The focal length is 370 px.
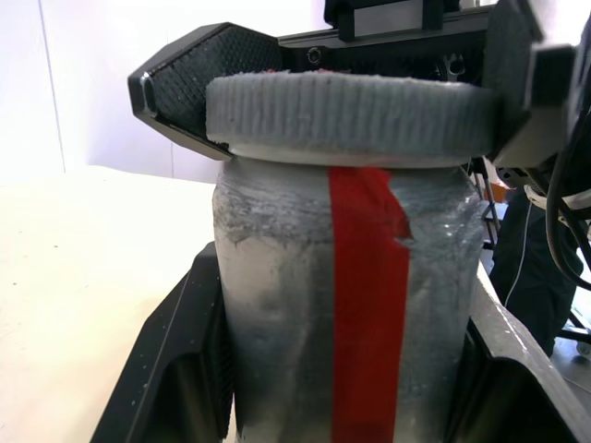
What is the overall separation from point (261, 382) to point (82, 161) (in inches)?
34.60

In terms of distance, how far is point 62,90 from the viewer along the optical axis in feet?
2.375

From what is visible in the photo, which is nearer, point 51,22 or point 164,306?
point 164,306

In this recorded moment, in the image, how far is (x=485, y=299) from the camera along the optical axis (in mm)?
69

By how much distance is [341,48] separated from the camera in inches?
3.85

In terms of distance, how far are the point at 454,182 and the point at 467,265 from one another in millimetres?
14

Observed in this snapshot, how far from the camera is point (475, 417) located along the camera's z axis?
6.1 cm

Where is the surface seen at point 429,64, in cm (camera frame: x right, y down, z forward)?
(3.7, -4.2, 9.6)

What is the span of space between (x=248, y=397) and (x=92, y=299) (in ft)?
1.036

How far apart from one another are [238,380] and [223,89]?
5.2 centimetres

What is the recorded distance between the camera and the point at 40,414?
212 millimetres

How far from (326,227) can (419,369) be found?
28 mm

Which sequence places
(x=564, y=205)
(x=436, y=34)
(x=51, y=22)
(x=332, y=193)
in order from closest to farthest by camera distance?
1. (x=332, y=193)
2. (x=436, y=34)
3. (x=564, y=205)
4. (x=51, y=22)

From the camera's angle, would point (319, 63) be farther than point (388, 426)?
Yes

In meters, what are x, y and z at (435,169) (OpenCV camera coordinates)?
(0.024, -0.009, 0.061)

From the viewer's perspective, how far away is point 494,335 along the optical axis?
0.200 ft

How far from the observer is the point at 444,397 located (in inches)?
2.48

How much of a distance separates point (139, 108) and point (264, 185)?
0.026 m

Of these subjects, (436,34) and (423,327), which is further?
(436,34)

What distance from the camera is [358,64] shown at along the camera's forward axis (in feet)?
0.330

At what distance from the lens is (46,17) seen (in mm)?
667

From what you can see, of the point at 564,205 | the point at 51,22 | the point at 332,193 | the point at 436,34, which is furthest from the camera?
the point at 51,22

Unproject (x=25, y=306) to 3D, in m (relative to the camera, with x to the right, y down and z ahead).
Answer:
(-0.232, 0.074, 0.311)
